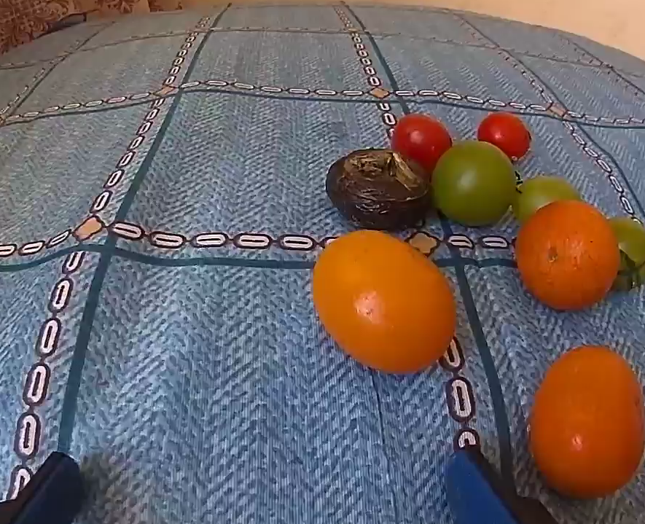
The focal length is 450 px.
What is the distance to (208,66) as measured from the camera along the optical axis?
10.55 inches

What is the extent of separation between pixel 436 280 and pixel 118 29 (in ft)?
1.345

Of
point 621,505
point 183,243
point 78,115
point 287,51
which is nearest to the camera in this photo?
point 621,505

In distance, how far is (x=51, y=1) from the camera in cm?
44.1

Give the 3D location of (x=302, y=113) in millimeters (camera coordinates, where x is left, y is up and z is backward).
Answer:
(9, 81, -235)

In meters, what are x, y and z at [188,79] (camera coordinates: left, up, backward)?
(0.078, 0.115, -0.254)

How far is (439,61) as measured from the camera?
299mm

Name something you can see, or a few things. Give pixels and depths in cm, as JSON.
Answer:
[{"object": "dark wrinkled fruit", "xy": [378, 189], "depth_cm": 16.0}, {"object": "blue checked tablecloth", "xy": [192, 356], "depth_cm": 12.5}, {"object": "mandarin", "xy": [568, 253], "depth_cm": 13.2}]

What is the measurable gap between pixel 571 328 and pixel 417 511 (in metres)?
0.088

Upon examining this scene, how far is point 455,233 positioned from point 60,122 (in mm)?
226

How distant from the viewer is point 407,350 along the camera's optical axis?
114mm

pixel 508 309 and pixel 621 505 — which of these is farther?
pixel 508 309

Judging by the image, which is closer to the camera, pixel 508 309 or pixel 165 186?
pixel 508 309

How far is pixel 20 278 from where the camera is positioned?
143 mm

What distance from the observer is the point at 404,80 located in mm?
269

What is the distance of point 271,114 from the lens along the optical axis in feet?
0.754

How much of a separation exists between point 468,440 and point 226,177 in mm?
139

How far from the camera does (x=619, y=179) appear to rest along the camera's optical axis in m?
0.214
